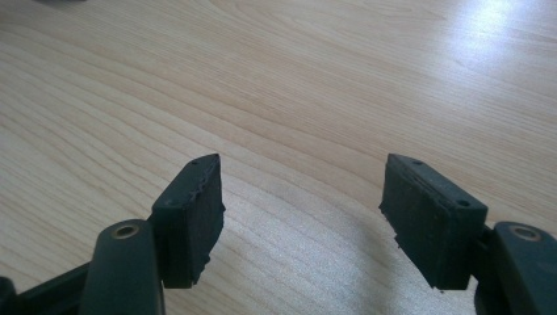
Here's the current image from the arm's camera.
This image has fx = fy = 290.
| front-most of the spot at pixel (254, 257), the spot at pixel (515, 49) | spot at pixel (254, 257) |
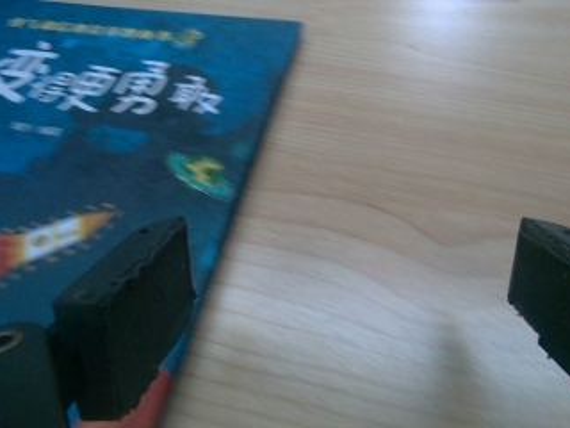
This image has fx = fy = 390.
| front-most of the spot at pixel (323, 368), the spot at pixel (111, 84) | spot at pixel (323, 368) |
